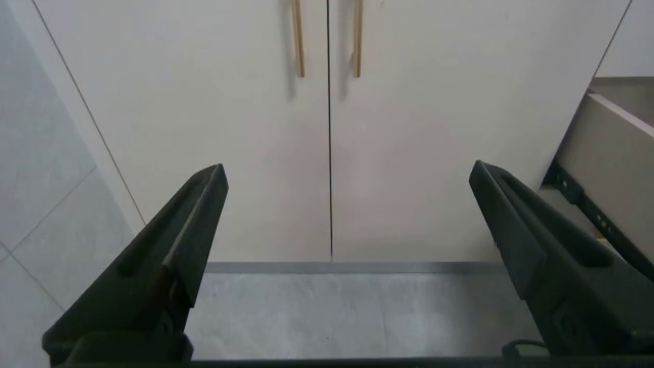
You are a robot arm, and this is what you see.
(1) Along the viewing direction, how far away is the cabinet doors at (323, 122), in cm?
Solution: 55.4 centimeters
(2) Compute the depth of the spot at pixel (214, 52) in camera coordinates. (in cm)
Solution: 48.4 centimeters
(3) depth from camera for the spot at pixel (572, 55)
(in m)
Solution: 0.474 meters
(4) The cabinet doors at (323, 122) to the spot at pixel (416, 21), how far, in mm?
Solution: 202 millimeters
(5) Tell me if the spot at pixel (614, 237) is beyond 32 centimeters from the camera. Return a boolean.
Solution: True
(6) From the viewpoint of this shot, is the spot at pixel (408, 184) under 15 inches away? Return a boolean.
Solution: False
